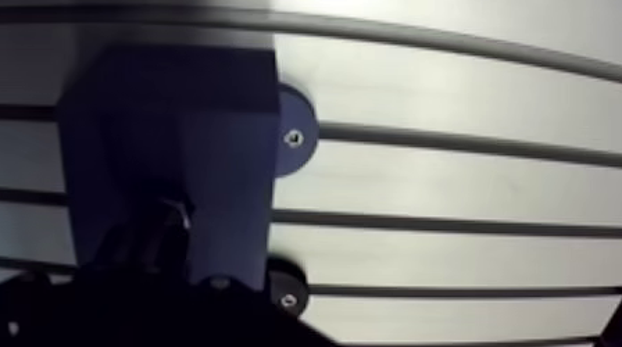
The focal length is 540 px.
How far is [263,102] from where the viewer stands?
17.5cm

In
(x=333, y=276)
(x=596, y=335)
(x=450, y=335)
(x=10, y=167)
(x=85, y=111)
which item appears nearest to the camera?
(x=85, y=111)

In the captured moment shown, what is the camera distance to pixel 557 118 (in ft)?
0.837

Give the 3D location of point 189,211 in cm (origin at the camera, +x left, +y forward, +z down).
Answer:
(4.2, 18.1, 1.3)

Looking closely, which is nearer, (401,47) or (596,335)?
(401,47)

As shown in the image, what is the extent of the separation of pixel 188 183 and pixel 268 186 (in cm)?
2.7

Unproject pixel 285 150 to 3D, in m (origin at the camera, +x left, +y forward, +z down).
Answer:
(0.012, 0.241, -0.010)

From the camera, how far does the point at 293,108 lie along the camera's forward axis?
0.233m

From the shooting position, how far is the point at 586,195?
0.282 m

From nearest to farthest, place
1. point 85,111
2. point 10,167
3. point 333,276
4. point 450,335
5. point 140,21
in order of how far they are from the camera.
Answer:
point 85,111 < point 140,21 < point 10,167 < point 333,276 < point 450,335

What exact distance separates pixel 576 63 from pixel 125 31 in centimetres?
22.0

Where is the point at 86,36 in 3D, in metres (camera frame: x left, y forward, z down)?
(0.098, 0.215, -0.061)

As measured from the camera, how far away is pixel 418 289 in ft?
1.022

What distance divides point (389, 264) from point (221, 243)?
0.433ft

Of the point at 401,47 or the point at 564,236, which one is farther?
the point at 564,236

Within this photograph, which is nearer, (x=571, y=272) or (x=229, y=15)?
(x=229, y=15)

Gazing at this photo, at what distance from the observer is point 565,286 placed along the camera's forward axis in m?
0.321

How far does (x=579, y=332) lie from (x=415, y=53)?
0.256 metres

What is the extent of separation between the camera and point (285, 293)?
0.284m

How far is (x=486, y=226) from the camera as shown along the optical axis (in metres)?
0.292

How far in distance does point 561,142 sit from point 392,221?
4.05 inches

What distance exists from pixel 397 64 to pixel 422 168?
5.7 centimetres

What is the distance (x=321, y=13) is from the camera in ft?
0.721
